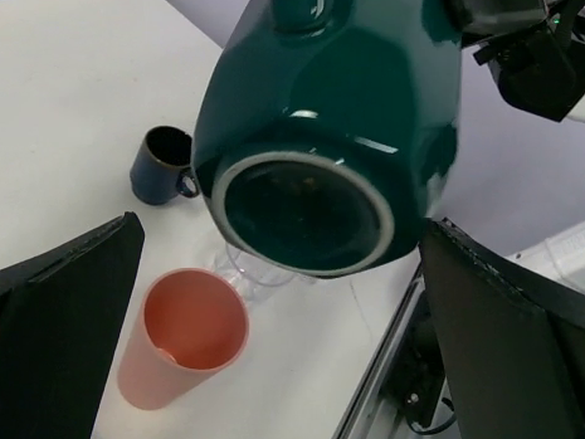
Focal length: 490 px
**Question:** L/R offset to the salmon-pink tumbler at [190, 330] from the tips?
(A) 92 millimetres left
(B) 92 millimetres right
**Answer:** (A) 92 millimetres left

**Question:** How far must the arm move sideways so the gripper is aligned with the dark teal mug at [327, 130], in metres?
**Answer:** 0.013 metres right

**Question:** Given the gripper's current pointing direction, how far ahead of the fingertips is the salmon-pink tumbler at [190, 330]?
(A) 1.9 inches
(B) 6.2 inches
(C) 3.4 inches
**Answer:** (C) 3.4 inches

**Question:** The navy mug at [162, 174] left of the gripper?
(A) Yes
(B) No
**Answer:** (A) Yes

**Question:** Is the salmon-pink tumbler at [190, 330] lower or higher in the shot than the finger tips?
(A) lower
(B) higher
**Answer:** (A) lower

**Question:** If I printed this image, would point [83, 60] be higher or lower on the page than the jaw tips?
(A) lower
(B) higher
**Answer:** (B) higher

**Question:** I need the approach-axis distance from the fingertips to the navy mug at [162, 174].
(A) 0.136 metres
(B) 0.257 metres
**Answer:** (B) 0.257 metres

